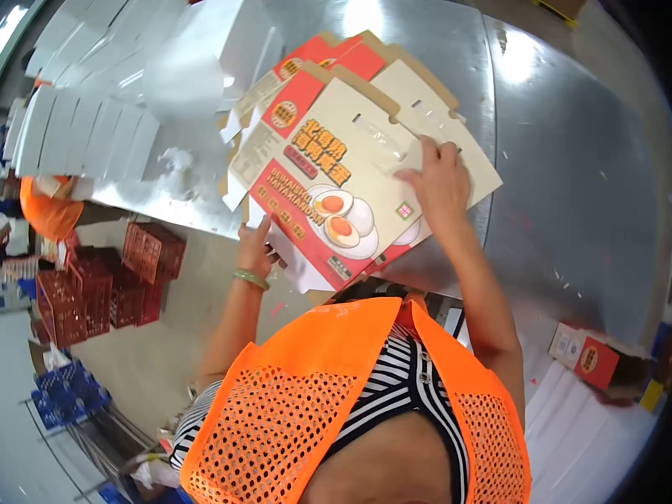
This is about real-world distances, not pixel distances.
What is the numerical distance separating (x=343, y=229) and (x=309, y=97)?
263 millimetres

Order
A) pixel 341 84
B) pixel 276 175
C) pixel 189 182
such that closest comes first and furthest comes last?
pixel 341 84 → pixel 276 175 → pixel 189 182

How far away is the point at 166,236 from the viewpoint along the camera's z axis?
4.881 feet

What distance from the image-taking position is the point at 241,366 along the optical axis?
20.6cm

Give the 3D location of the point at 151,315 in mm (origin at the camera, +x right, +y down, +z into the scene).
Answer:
(-1377, 499, 1544)

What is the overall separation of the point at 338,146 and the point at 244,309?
32.8 centimetres

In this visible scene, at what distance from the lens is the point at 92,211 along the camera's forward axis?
127.5 centimetres

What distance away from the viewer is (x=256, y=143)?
48.5 cm

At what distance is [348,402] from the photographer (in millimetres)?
190

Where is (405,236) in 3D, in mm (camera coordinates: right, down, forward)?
(119, -26, 433)

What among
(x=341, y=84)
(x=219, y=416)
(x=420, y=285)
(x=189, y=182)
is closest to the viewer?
(x=219, y=416)

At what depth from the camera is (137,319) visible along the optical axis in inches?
57.07

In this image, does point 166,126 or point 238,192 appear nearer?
point 238,192

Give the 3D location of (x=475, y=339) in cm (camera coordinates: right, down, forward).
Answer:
(21.3, 12.9, 33.0)

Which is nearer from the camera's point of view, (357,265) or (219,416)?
(219,416)

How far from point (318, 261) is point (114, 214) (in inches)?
77.73

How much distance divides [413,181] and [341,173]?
133 mm

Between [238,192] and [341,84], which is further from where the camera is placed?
[238,192]

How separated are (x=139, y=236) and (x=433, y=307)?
6.090 ft

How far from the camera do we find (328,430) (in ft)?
0.542

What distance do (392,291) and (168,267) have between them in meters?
1.441

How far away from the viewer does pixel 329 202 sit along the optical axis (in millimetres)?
460

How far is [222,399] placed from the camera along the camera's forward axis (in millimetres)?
166
